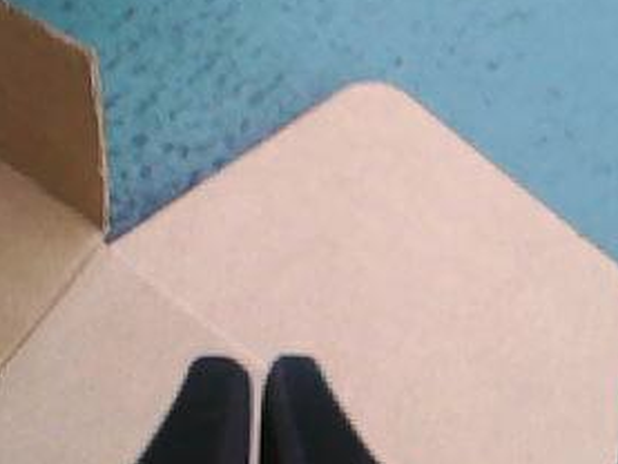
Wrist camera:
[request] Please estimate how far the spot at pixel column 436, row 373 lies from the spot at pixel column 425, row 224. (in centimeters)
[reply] Roughly 5 cm.
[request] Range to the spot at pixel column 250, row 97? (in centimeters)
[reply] Roughly 35 cm.
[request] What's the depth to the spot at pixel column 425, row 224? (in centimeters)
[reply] Roughly 35 cm.
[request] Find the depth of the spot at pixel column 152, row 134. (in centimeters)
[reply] Roughly 34 cm.
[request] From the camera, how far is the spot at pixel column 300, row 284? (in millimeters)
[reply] Roughly 339 mm.
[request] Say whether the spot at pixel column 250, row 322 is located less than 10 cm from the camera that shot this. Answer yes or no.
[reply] No.
